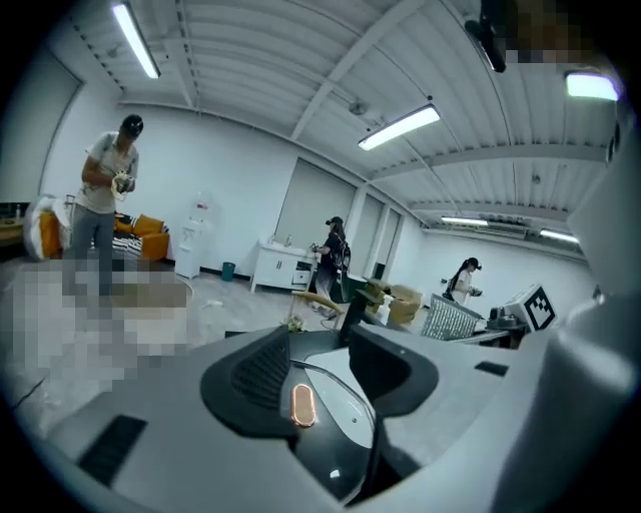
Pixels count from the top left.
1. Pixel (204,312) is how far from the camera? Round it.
Somewhere near 55 in.
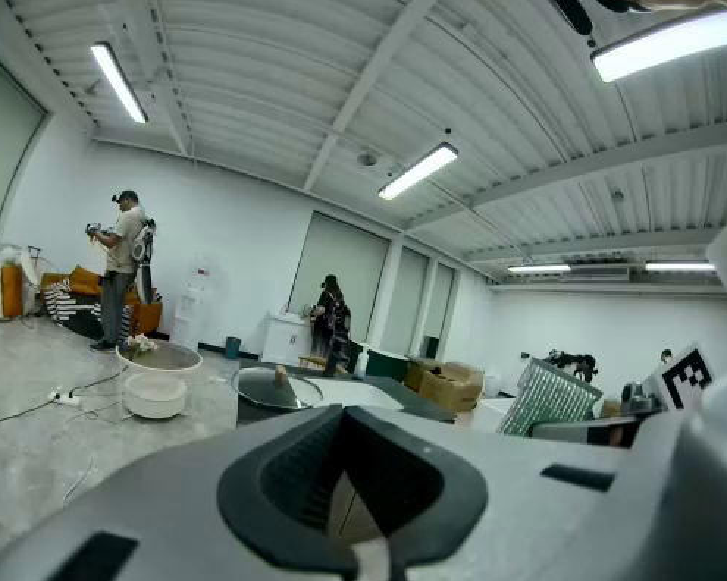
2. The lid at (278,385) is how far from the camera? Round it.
Somewhere near 26 in.
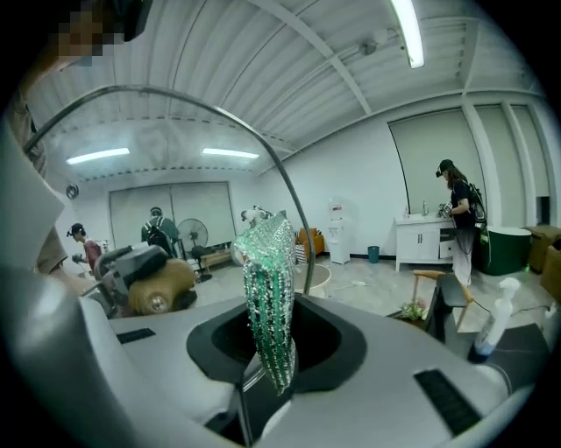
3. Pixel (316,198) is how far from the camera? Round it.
Somewhere near 121 in.
